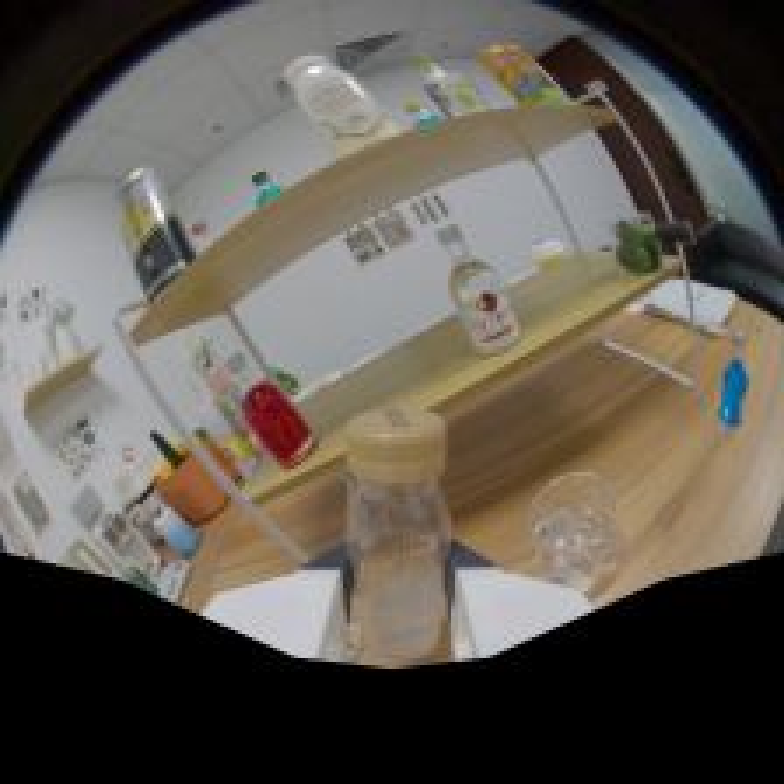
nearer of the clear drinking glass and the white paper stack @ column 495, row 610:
The white paper stack
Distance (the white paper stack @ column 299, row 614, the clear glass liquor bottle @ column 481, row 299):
20.0 centimetres
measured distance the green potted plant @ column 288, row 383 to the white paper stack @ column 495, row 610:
143.6 centimetres
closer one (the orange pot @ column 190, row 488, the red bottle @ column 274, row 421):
The red bottle
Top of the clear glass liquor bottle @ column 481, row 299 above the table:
25.0 centimetres
